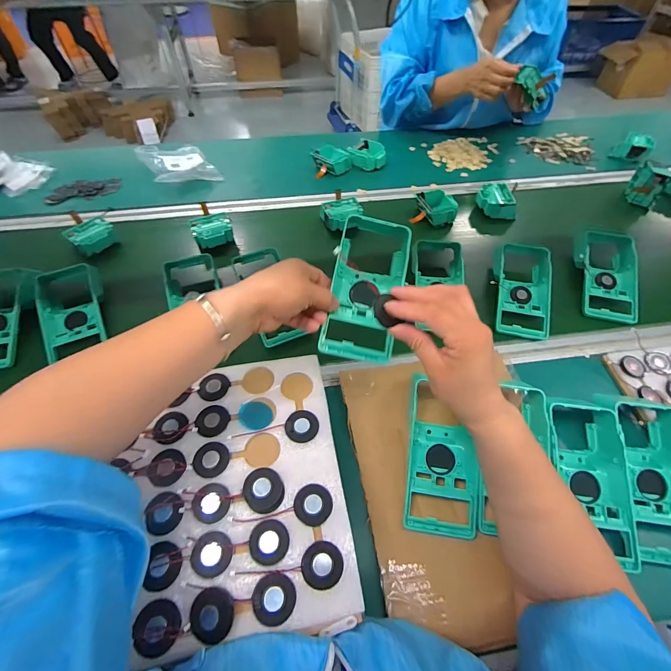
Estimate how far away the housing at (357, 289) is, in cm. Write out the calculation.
Edge pixels: (380, 219), (353, 359)
Actual size ≈ 17.2 cm
Size in the image = √((380 - 353)² + (359 - 219)²) = 143 px
Focal length ≈ 340 px
Depth = focal length · actual size / size in the image = 340 · 17.2 / 143 = 40.9 cm
